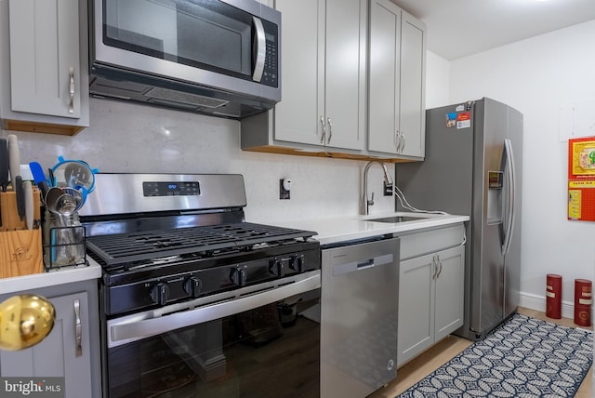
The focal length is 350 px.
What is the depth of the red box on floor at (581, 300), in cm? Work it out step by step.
Opposite edges: (583, 278), (583, 326)
True size ≈ 38.0 cm
Size in the image = 326 - 278 = 48 px
Depth = focal length * true size / size in the image = 350 * 38.0 / 48 = 277.1 cm
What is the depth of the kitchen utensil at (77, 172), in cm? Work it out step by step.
Opposite edges: (50, 169), (95, 179)
True size ≈ 15.2 cm
Size in the image = sqrt((95 - 50)^2 + (179 - 169)^2) = 46 px
Depth = focal length * true size / size in the image = 350 * 15.2 / 46 = 115.7 cm
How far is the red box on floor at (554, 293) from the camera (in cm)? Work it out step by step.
Opposite edges: (554, 273), (553, 319)
True size ≈ 37.8 cm
Size in the image = sqrt((554 - 553)^2 + (319 - 273)^2) = 46 px
Depth = focal length * true size / size in the image = 350 * 37.8 / 46 = 287.6 cm
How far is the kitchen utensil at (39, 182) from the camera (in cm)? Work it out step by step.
Opposite edges: (29, 162), (45, 196)
True size ≈ 11.4 cm
Size in the image = sqrt((45 - 29)^2 + (196 - 162)^2) = 38 px
Depth = focal length * true size / size in the image = 350 * 11.4 / 38 = 105.0 cm
